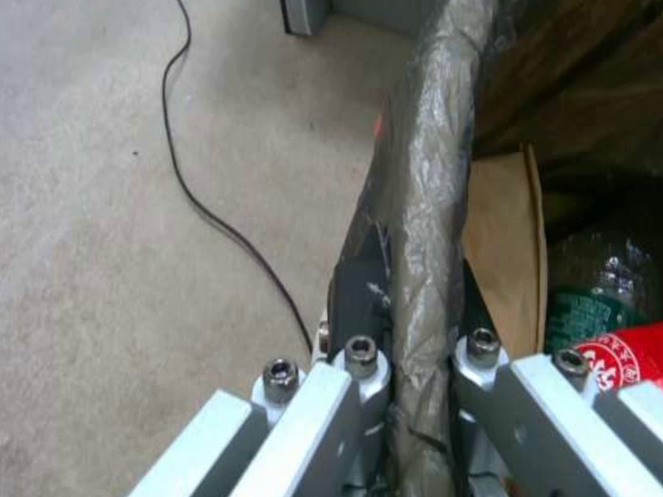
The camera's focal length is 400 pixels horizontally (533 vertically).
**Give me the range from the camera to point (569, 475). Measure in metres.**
0.069

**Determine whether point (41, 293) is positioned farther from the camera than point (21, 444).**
yep

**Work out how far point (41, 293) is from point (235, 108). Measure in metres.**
0.409

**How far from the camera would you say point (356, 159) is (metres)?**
0.698

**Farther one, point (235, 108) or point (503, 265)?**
point (235, 108)

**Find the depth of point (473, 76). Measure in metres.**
0.135

